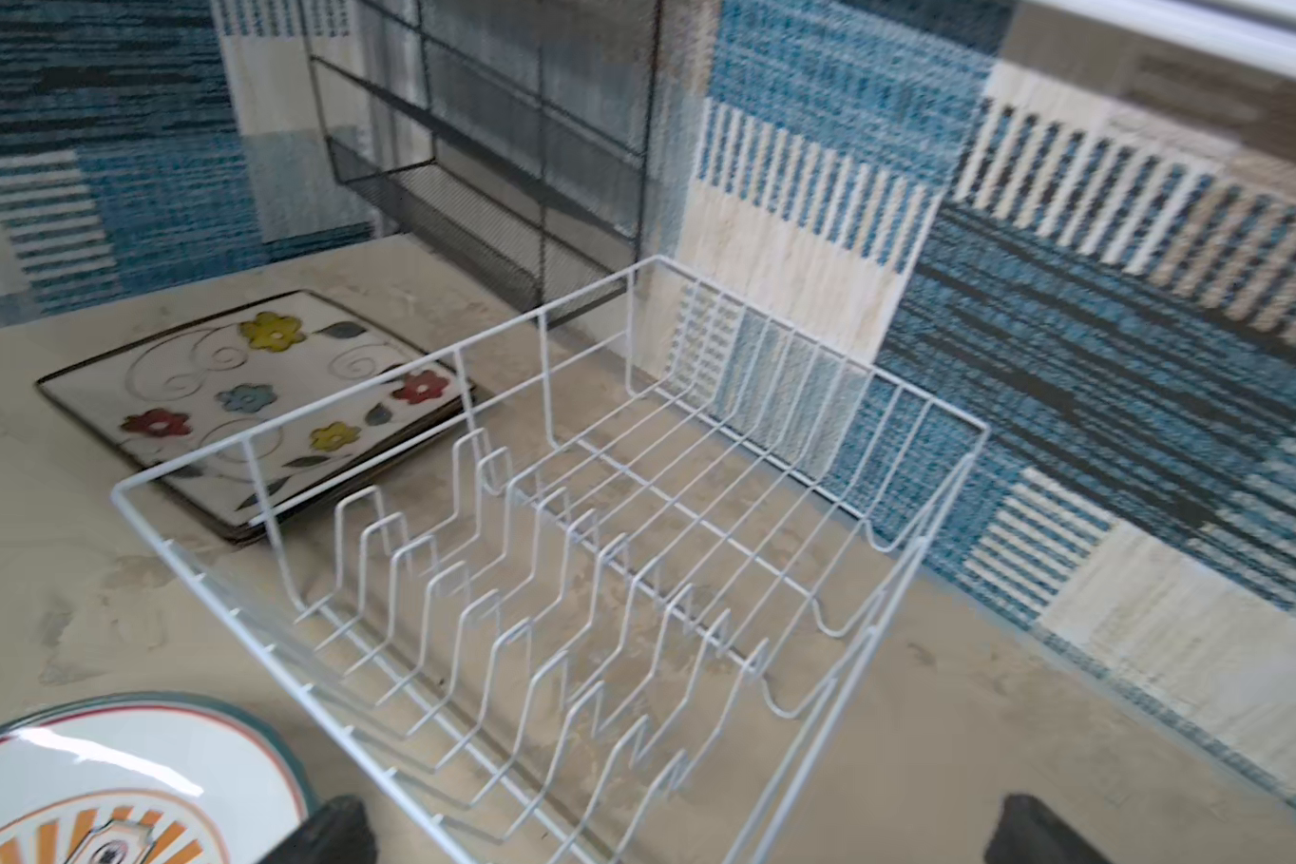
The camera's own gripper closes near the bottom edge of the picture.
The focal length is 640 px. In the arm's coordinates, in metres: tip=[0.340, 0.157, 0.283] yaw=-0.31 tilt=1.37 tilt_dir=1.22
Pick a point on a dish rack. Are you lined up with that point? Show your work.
Dish rack: pixel (576, 619)
Going straight down, the gripper lands: below the image
Offset right in the image ≈ -0.021 m
Offset up in the image ≈ 0.246 m
Image right, in the arm's axes = (cos(yaw), sin(yaw)) = (cos(-0.31), sin(-0.31)) = (0.952, -0.305)
Image up, in the arm's axes = (-sin(yaw), cos(yaw)) = (0.305, 0.952)
Move = offset right × image right + offset up × image up = -0.021 × (0.952, -0.305) + 0.246 × (0.305, 0.952) = (0.055, 0.241) m
Goal = tip + move = (0.340, 0.157) + (0.055, 0.241) = (0.395, 0.398) m
Length of the move = √(0.055² + 0.241²) = 0.247 m
Lined up (within 0.02 m)? 0.247 ≥ 0.02, so no
